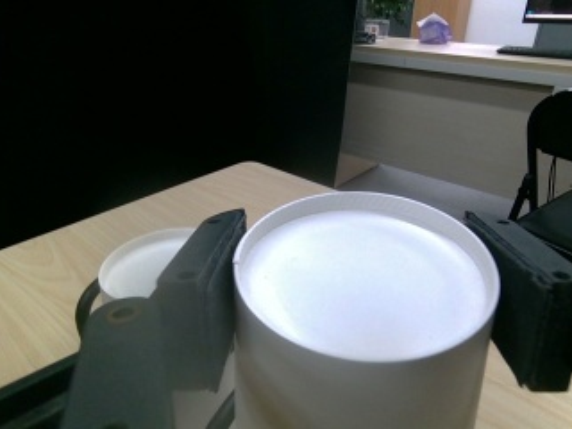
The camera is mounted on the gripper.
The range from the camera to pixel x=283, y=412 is 0.07 m.
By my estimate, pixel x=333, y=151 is 1.48 m from the camera.
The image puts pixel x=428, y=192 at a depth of 1.65 m.
